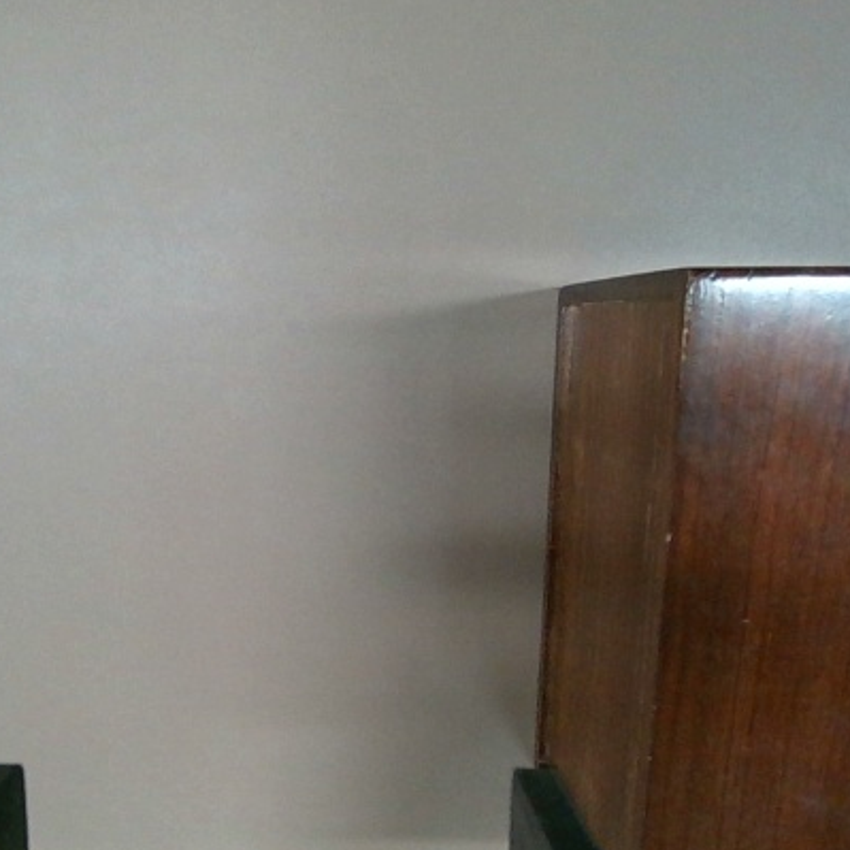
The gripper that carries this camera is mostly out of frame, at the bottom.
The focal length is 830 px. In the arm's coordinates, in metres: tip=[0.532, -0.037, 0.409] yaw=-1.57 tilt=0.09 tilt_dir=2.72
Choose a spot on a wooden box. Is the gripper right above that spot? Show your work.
Wooden box: pixel (770, 680)
Where the gripper would land: (327, 485)
Error right in the image ≈ 0.205 m
Error up in the image ≈ -0.059 m
Image right, in the arm's axes = (cos(yaw), sin(yaw)) = (cos(-1.57), sin(-1.57)) = (0.001, -1.000)
Image up, in the arm's axes = (-sin(yaw), cos(yaw)) = (1.000, 0.001)
Move = error right × image right + error up × image up = 0.205 × (0.001, -1.000) + (-0.059) × (1.000, 0.001) = (-0.059, -0.205) m
Goal = tip + move = (0.532, -0.037) + (-0.059, -0.205) = (0.473, -0.242) m
Length of the move = √((-0.059)² + (-0.205)²) = 0.213 m
Lined up (within 0.02 m)? 0.213 ≥ 0.02, so no
